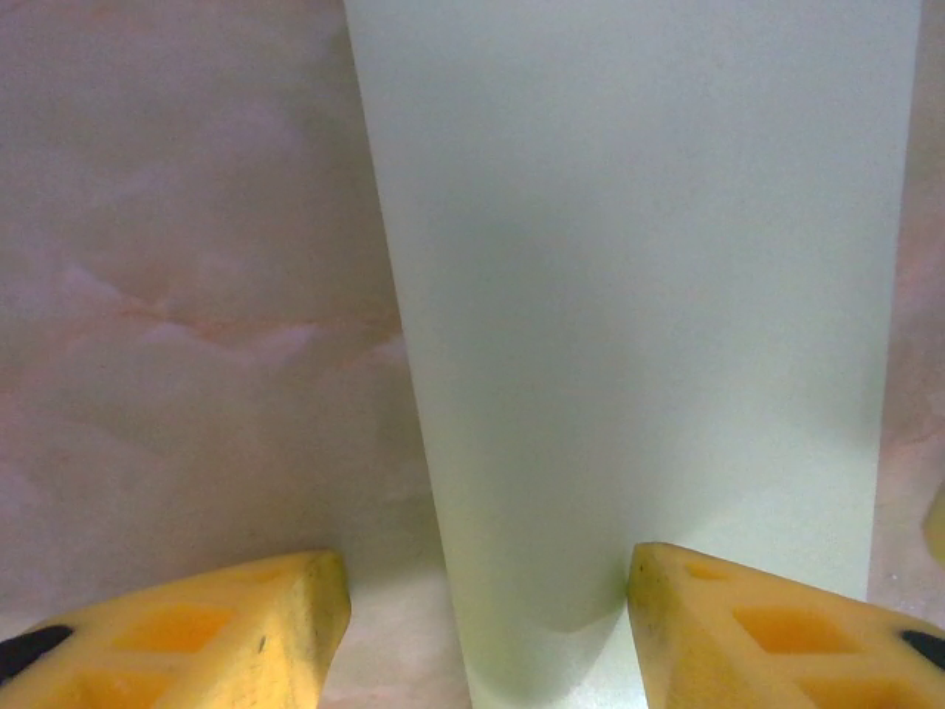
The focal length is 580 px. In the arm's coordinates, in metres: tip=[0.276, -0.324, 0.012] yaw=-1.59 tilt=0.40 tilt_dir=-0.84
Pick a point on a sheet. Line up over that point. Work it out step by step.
Sheet: pixel (634, 294)
Spot straight below the gripper: (479, 535)
Error right in the picture ≈ 0.024 m
Error up in the picture ≈ 0.039 m
Picture right, in the arm's axes = (cos(yaw), sin(yaw)) = (cos(-1.59), sin(-1.59)) = (-0.019, -1.000)
Picture up, in the arm's axes = (-sin(yaw), cos(yaw)) = (1.000, -0.019)
Move = error right * picture right + error up * picture up = 0.024 * (-0.019, -1.000) + 0.039 * (1.000, -0.019) = (0.039, -0.025) m
Goal = tip + move = (0.276, -0.324) + (0.039, -0.025) = (0.315, -0.349) m
Distance to move = sqrt(0.039^2 + (-0.025)^2) = 0.046 m
Lined up before the move (within 0.02 m)? 0.046 >= 0.02, so no
